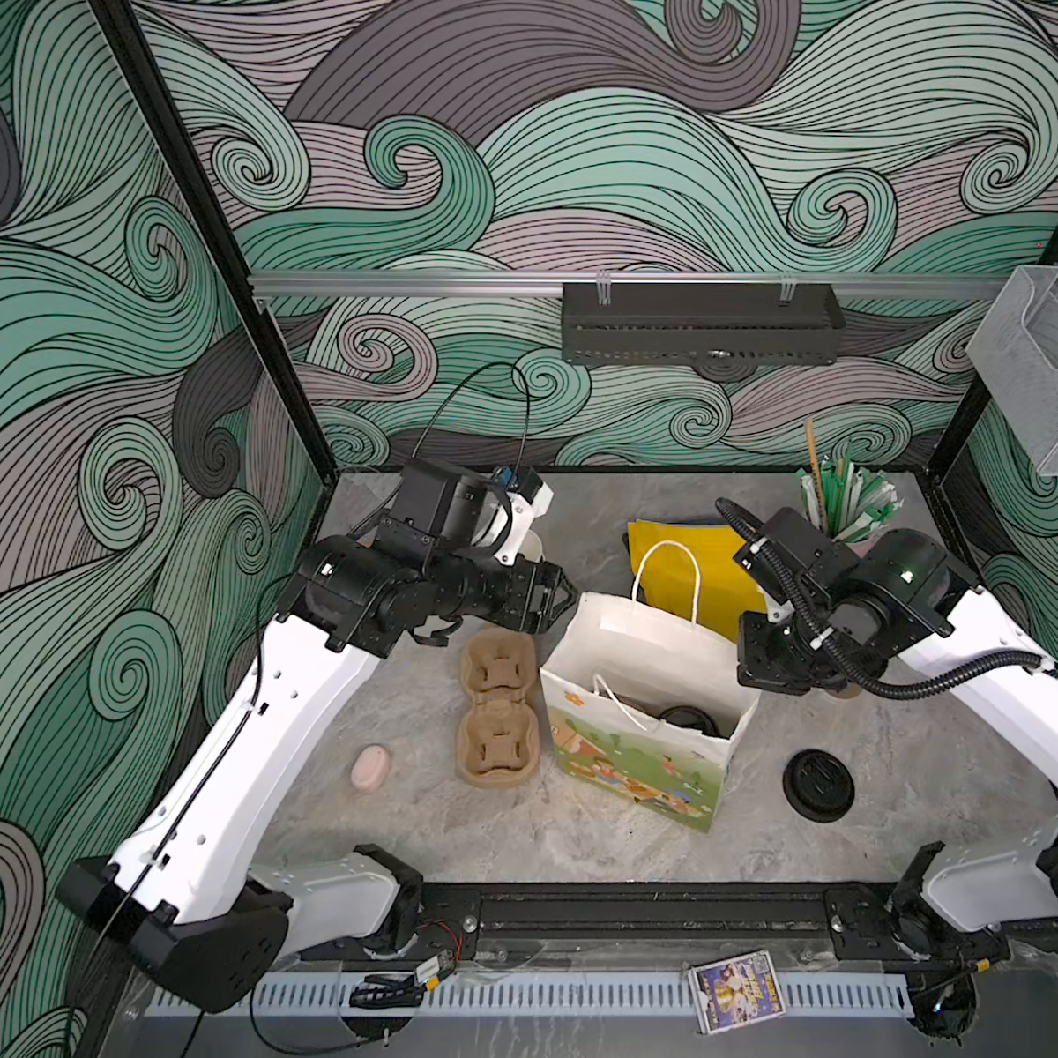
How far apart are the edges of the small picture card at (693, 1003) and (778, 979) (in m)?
0.097
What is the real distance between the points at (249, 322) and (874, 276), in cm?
96.5
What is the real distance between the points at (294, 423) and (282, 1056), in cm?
91.0
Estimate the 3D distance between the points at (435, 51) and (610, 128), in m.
0.224
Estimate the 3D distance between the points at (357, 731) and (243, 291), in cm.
67.2
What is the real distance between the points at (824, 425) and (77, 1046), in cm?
133.1
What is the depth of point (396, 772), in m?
0.864
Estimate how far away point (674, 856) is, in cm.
79.9
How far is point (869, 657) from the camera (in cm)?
86.9
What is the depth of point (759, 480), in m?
1.232
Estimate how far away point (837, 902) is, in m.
0.754
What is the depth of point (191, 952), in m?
0.366
